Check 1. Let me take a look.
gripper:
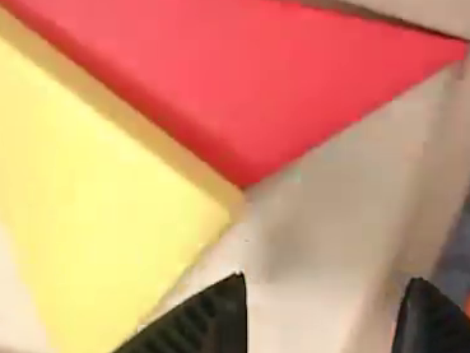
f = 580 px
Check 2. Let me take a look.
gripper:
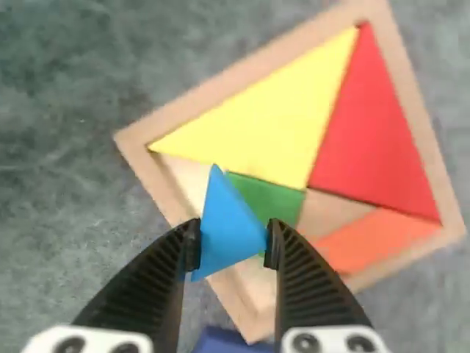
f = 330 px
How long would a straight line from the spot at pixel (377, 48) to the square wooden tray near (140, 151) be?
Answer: 4.3 in or so.
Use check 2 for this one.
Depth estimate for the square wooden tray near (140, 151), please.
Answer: Somewhere near 5.5 in.
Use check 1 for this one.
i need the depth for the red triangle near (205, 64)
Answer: Approximately 4.4 in.
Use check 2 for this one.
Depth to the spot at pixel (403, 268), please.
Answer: 7.2 in, roughly.
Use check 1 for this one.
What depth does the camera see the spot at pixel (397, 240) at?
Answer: Estimated at 4.9 in.
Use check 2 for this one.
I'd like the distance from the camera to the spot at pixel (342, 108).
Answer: Roughly 5.6 in from the viewpoint.
